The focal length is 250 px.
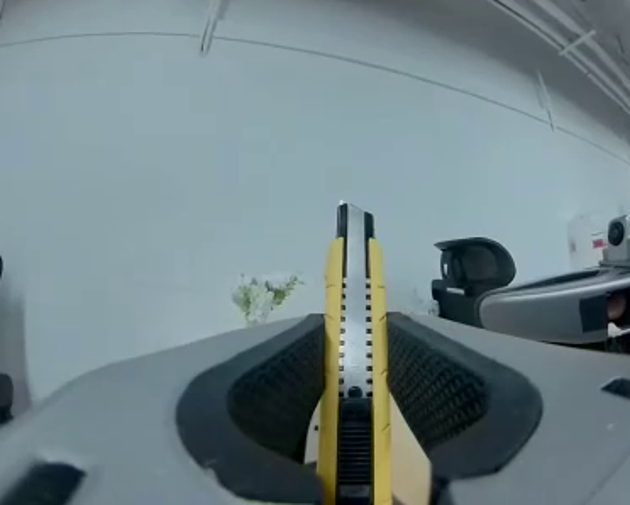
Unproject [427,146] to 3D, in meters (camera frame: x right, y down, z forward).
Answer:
(0.581, -0.535, 1.155)

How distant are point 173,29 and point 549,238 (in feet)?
8.521

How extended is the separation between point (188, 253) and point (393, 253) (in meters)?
0.841

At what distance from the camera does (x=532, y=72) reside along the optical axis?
139.9cm

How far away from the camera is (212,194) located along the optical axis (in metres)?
0.981

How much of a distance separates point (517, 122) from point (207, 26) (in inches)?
81.24

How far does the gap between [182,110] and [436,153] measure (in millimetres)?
1252

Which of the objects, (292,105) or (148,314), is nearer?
(148,314)

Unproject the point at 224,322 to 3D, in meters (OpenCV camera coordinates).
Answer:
(-0.345, 0.275, 0.990)

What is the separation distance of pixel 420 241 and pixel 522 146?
113.6 cm

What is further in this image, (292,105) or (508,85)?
(508,85)

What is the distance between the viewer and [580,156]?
1.467 metres

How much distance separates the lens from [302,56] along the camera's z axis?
3.434ft

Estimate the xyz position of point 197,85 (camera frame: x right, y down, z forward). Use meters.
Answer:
(-0.561, -0.719, 0.959)

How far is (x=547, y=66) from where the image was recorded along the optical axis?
4.819ft

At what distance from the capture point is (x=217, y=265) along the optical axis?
98.6 cm

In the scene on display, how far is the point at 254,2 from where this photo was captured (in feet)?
3.274

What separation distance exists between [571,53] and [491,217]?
187.7cm

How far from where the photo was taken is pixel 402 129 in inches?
44.50

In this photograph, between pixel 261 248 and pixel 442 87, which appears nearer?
pixel 261 248

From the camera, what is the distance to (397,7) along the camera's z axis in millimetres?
1161
